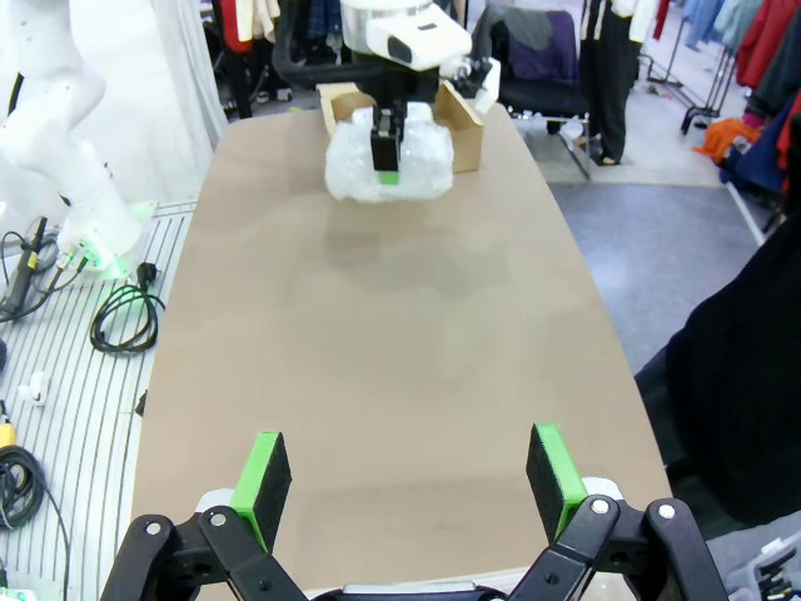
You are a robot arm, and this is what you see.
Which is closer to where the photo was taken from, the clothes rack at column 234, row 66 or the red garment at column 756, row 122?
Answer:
The clothes rack.
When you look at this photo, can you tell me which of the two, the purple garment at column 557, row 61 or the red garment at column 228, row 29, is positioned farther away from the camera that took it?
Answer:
The purple garment.
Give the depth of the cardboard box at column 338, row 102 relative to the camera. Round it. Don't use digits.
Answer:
Seventy-seven centimetres.
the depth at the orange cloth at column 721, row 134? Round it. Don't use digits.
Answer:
Two hundred twenty-eight centimetres.
